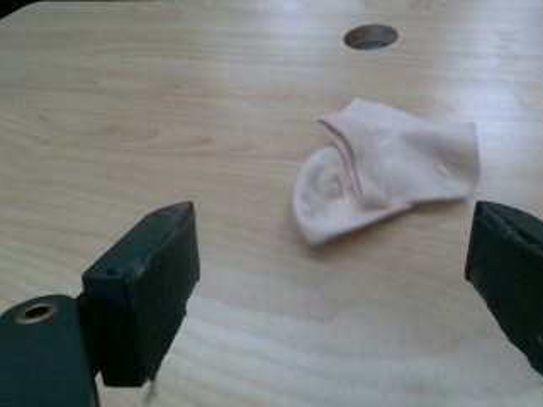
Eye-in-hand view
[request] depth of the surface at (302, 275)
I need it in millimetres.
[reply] 188 millimetres or so.
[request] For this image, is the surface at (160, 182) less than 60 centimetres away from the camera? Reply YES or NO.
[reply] YES
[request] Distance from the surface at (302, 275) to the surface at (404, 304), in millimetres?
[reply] approx 52 millimetres
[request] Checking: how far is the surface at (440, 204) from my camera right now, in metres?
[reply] Close to 0.198 metres.
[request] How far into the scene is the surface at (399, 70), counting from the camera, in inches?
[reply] The depth is 11.4 inches.
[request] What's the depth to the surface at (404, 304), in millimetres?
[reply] The surface at (404, 304) sits about 167 millimetres away.
